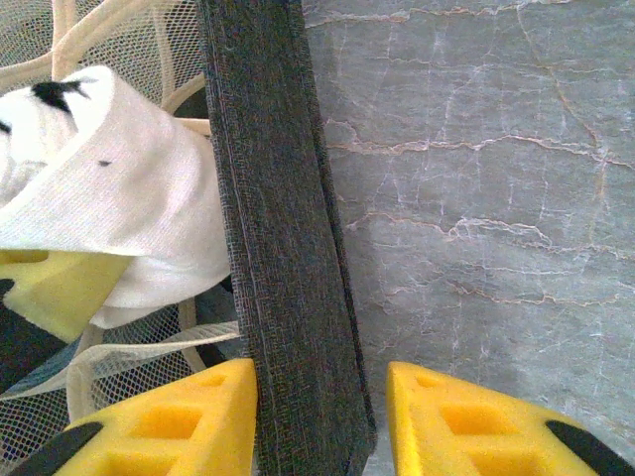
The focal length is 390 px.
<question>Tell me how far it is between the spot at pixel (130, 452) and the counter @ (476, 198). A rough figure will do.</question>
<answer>Best guess: 16 centimetres.</answer>
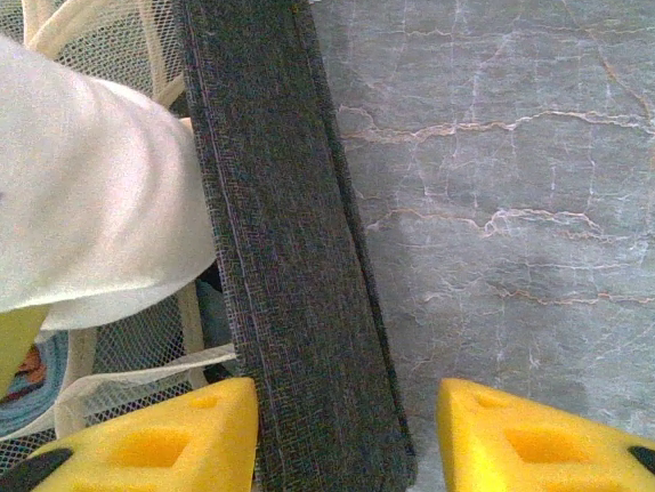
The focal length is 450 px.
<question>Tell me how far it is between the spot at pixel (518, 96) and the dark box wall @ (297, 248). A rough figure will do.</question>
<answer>Best guess: 12 centimetres.</answer>
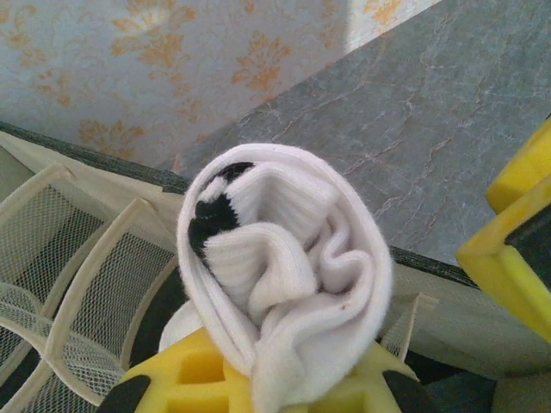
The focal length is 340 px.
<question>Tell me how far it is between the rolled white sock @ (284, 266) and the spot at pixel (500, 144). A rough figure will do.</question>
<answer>Best guess: 27 centimetres.</answer>
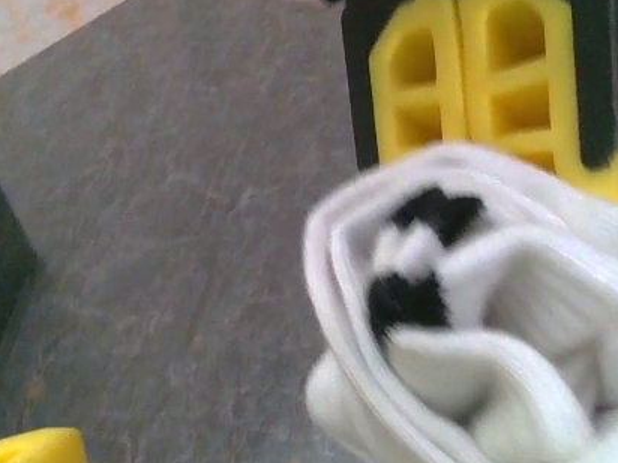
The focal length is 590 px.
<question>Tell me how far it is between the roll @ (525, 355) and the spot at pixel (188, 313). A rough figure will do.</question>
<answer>Best guess: 35 centimetres.</answer>
